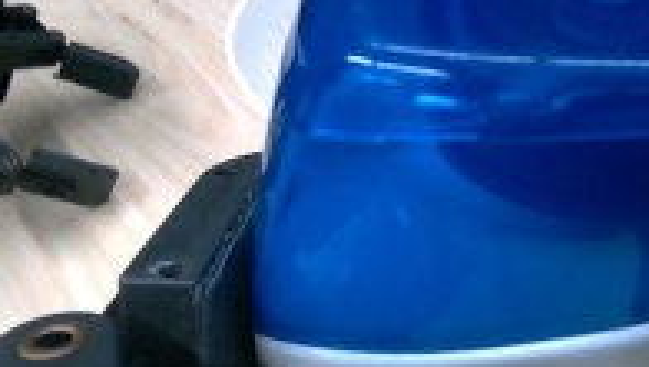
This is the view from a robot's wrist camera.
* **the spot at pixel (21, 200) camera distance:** 40.0cm
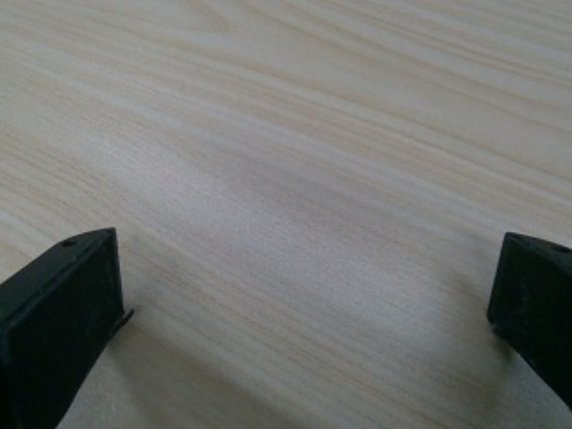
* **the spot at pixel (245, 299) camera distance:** 9.8cm
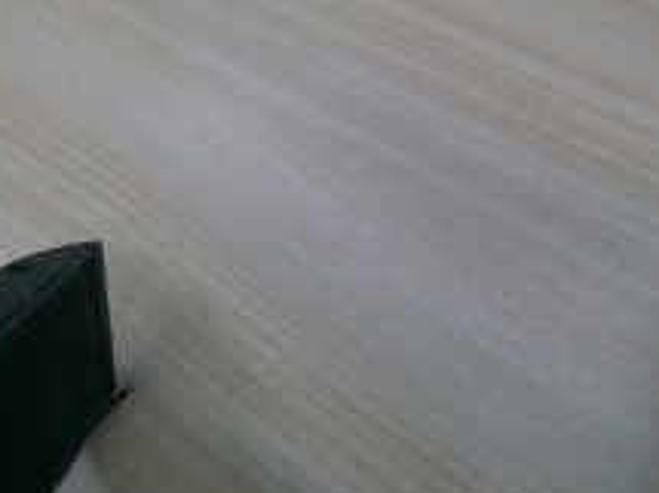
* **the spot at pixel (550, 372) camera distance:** 9.6cm
